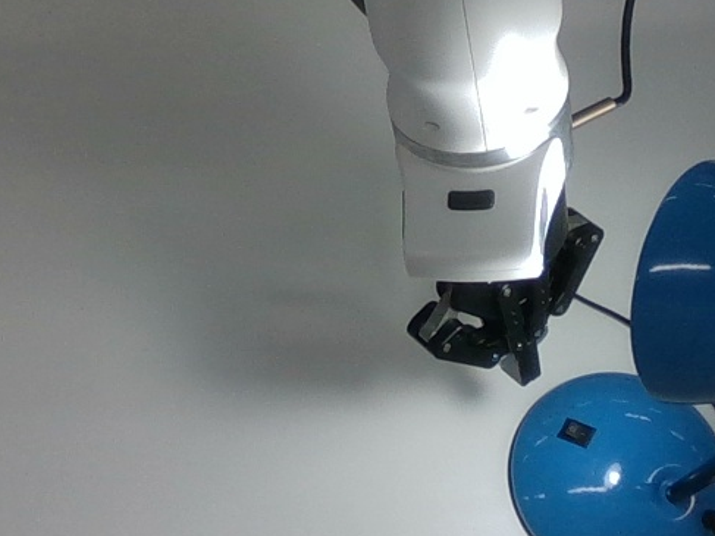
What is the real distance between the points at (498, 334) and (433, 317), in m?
0.06
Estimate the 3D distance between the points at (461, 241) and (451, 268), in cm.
1.3
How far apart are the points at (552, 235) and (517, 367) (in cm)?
13.3
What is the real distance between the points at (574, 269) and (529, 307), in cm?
3.5
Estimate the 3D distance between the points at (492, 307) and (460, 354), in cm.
3.2
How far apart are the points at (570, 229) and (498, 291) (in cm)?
6.4
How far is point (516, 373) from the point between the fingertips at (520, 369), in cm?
1.5
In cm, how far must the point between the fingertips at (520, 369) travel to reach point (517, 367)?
1.8
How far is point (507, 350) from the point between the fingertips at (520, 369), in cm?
4.5
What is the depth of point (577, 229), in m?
0.74
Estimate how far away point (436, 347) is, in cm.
71.0
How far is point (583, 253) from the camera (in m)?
0.75
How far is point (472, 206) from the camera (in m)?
0.60
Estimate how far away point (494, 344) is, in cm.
74.9
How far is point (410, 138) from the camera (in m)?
0.62
